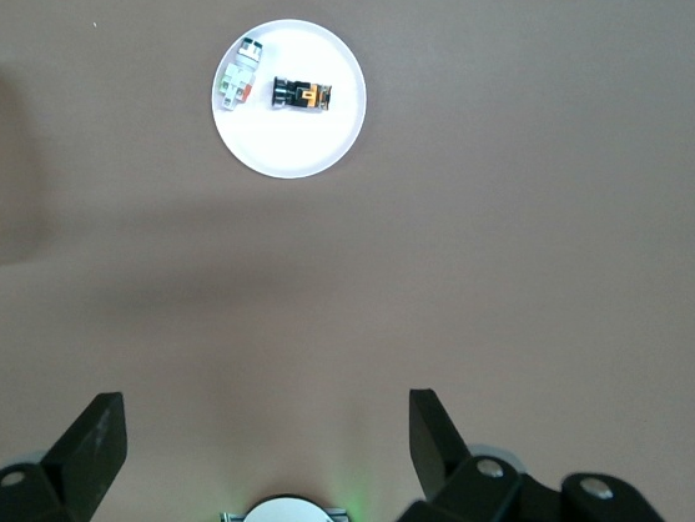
What's the depth of the pink plate in this frame, in centimetres? Roughly is fine.
roughly 60cm

Would a 24cm slot accommodate the pink plate widthwise?
yes

Measure the straight-line distance from the small white-and-green component seen at column 236, row 78 to the orange switch seen at column 305, row 95. (in centimetres) Roughly is fine.
roughly 8cm

